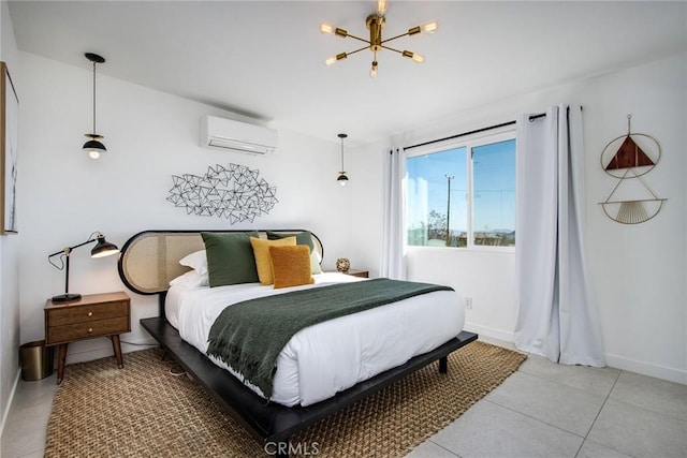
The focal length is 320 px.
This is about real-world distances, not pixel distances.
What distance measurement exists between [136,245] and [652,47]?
4489 millimetres

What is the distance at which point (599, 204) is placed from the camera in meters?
2.84

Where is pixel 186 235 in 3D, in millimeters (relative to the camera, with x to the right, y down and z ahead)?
(-1583, 65, 3248)

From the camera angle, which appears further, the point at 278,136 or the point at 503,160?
the point at 278,136

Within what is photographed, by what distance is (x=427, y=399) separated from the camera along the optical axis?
2195 mm

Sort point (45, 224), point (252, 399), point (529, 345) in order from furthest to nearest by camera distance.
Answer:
point (529, 345) → point (45, 224) → point (252, 399)

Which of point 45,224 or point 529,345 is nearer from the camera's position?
point 45,224

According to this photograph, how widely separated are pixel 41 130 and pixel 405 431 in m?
3.49

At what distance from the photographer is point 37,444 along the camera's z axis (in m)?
1.71

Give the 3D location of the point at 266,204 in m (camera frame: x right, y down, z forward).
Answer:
(-0.96, -0.31, 4.03)

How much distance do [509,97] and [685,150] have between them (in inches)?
57.0

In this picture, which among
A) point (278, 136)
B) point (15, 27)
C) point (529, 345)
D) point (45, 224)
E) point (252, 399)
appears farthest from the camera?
point (278, 136)

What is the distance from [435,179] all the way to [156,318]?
3513 millimetres

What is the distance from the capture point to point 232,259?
2.94m

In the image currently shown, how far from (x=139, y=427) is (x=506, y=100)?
13.4ft

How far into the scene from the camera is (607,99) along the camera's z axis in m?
2.80

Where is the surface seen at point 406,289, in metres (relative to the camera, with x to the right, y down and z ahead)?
(0.49, 0.47, 2.54)

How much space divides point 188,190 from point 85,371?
1.80m

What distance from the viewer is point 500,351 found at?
10.1ft

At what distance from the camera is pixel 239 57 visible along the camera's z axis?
2.53m

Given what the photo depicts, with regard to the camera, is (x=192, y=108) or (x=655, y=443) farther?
(x=192, y=108)

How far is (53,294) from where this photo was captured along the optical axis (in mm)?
2646

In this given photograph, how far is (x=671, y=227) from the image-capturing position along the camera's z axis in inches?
98.4
